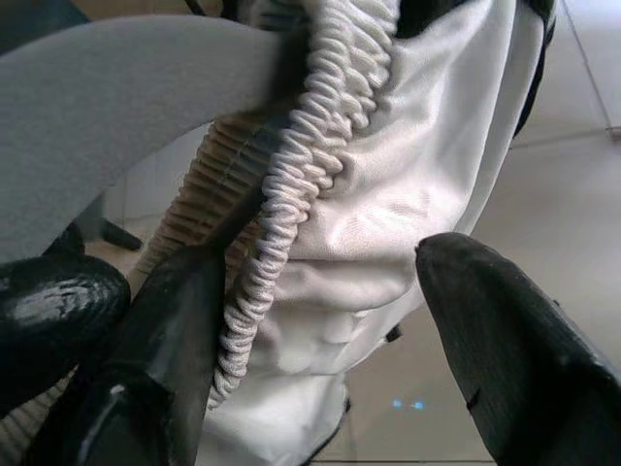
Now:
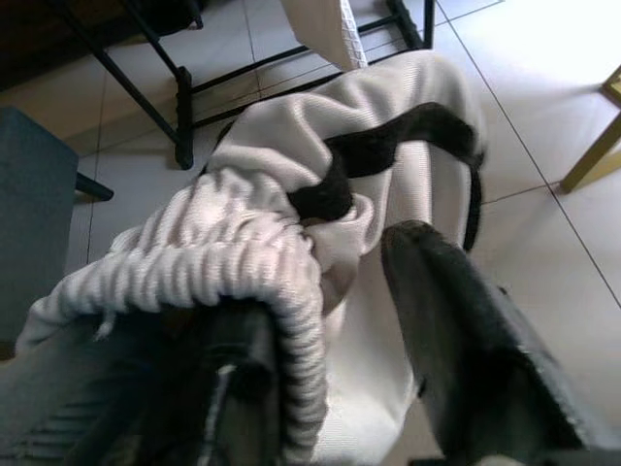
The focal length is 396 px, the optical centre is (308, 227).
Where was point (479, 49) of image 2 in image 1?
out of view
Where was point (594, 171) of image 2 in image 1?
out of view
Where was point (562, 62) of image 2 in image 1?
out of view
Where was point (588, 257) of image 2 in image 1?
out of view
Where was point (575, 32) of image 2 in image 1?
out of view
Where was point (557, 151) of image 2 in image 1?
out of view
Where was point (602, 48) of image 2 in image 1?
out of view
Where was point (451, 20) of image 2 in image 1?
out of view
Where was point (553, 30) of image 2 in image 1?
out of view
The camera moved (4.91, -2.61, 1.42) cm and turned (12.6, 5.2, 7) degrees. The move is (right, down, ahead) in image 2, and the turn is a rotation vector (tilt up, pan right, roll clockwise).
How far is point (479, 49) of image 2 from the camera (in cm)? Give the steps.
Same point in image 1: out of view, so can't triangulate
Depth by eye ≈ 104.0 cm
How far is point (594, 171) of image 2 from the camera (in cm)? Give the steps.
Same point in image 1: out of view, so can't triangulate
Depth by eye ≈ 81.6 cm
